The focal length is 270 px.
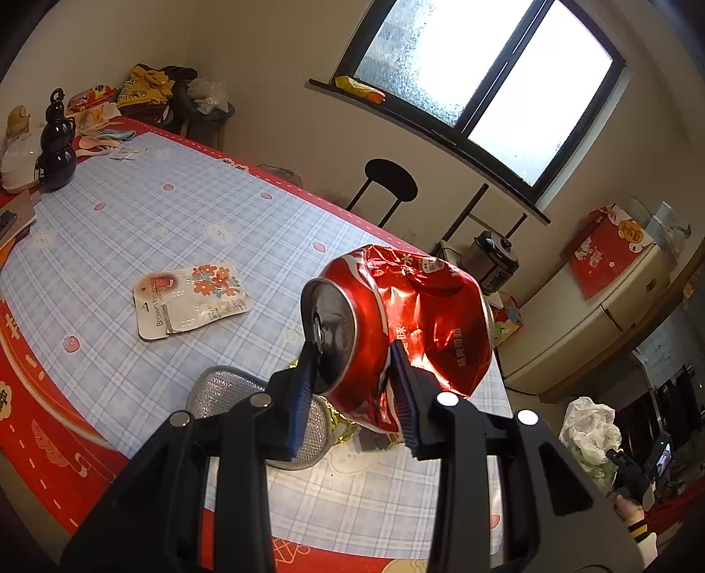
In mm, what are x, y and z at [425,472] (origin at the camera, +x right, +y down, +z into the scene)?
(98, 257, 293)

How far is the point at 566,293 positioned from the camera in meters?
1.301

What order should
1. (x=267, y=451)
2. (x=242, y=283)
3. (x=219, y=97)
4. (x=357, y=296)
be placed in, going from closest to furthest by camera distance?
(x=267, y=451), (x=357, y=296), (x=242, y=283), (x=219, y=97)

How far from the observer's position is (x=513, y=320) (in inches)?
62.23

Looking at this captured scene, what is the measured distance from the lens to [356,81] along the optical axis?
1.100m

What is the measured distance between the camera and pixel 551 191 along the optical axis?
1.296m

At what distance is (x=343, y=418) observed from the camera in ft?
0.961

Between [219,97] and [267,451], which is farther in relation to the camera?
[219,97]

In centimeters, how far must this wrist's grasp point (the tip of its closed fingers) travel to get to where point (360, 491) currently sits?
24.2

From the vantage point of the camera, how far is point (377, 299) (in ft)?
0.361

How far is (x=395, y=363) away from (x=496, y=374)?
1.511ft

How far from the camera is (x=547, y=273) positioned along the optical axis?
5.281 feet

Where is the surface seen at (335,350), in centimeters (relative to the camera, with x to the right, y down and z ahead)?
(-0.7, 2.7, 10.7)

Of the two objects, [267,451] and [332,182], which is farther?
[332,182]

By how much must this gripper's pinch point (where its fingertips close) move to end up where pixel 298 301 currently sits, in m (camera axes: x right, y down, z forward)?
(-0.083, -0.006, 0.279)

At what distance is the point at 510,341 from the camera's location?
166.0cm

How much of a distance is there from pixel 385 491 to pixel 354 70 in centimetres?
153.7

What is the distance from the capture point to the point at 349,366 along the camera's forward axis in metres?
0.099

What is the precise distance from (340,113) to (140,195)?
1.039 metres

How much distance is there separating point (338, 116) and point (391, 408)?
1345 mm

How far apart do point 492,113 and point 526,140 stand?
0.285 m

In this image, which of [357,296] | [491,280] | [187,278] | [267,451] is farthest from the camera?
[491,280]

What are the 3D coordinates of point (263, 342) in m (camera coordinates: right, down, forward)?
(-0.118, 0.078, 0.339)

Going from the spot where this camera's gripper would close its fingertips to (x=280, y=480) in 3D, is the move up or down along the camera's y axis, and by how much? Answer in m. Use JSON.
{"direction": "down", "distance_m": 0.179}

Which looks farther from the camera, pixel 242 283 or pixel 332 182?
pixel 332 182

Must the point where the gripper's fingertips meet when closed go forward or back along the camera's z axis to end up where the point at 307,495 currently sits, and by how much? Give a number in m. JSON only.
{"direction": "forward", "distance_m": 0.096}

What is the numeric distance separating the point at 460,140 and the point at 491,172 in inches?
9.53
